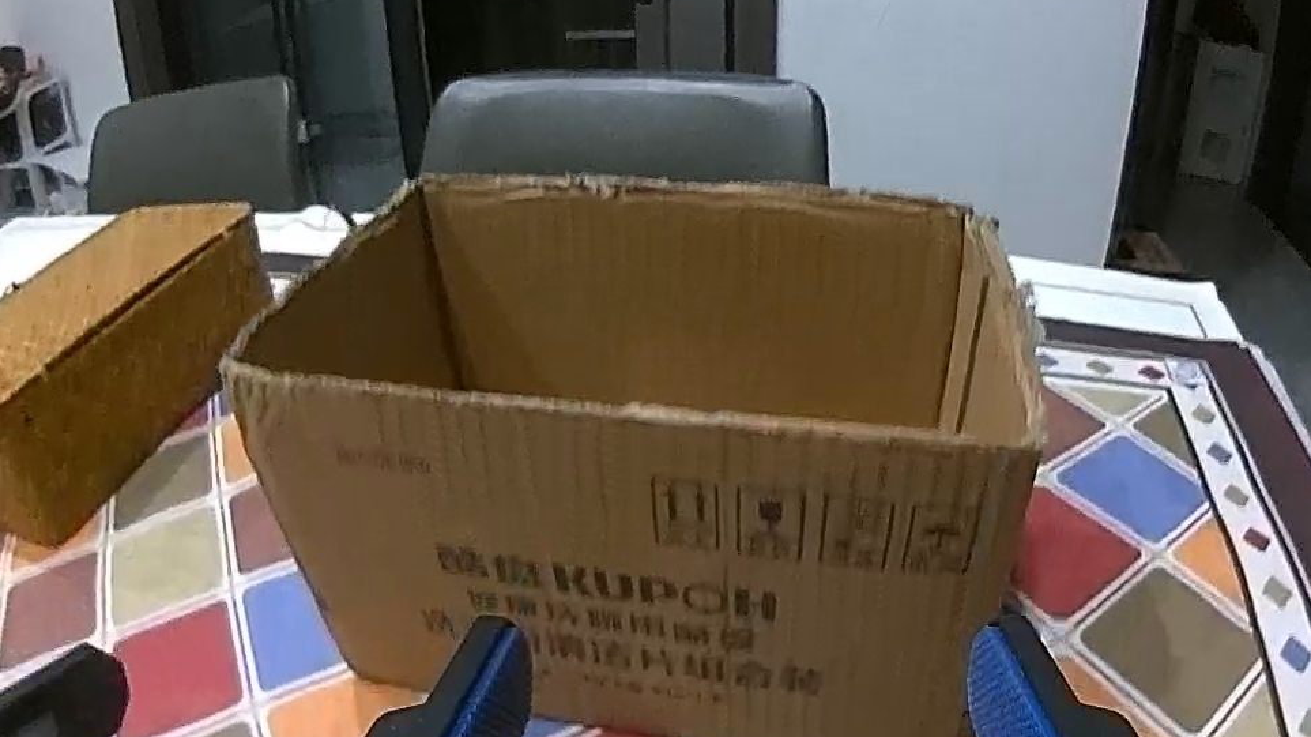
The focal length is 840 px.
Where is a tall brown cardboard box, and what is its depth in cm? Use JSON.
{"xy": [726, 443], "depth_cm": 19.5}
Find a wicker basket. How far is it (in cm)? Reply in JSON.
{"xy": [68, 382], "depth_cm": 34.3}
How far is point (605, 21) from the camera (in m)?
3.160
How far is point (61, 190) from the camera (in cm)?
150.8
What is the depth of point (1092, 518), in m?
0.383
